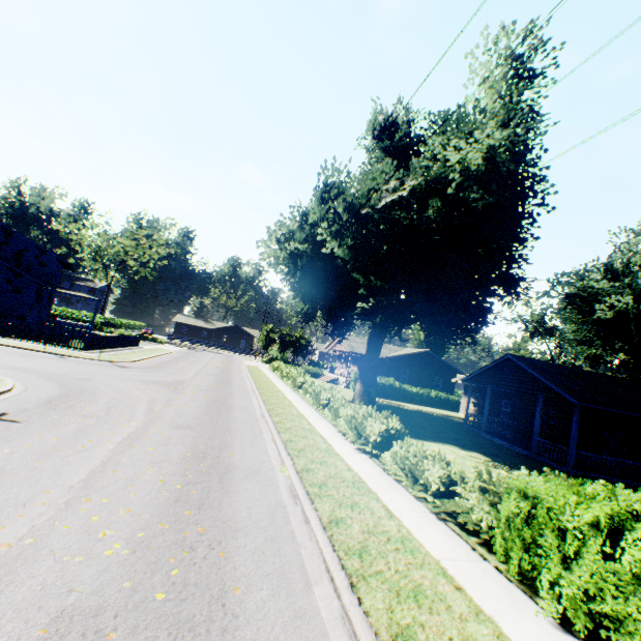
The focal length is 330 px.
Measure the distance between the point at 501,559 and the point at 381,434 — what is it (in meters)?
5.77

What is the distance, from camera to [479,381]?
25.2 m

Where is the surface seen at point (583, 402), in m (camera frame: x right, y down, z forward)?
(12.68, 3.95, 15.93)

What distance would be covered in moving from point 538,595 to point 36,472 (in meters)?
9.17

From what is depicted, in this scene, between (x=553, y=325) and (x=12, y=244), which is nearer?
(x=12, y=244)

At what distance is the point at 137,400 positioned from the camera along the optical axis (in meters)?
13.4

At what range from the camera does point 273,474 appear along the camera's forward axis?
28.2 ft

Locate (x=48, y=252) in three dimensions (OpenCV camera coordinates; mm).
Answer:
(-30733, -7698, 37503)

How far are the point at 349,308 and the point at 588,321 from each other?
25.1 metres

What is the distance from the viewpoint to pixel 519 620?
15.6 ft

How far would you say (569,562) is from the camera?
16.2 feet

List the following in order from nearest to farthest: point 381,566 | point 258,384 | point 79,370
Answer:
1. point 381,566
2. point 79,370
3. point 258,384

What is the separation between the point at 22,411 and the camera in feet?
30.8

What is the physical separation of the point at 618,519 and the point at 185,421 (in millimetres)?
11509

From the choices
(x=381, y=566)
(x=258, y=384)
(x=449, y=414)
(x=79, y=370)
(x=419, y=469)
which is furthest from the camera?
(x=449, y=414)

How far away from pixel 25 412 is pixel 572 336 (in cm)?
4805

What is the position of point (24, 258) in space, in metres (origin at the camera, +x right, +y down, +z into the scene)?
(-32.42, -6.79, 36.38)

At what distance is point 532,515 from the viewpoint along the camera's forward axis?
7.10 metres

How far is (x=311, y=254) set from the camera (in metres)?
23.7

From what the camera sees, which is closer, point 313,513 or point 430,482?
point 313,513

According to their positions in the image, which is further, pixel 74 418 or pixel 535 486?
pixel 74 418

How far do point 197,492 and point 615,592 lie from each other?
6.85 metres

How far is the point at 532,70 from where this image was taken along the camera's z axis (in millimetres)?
16999
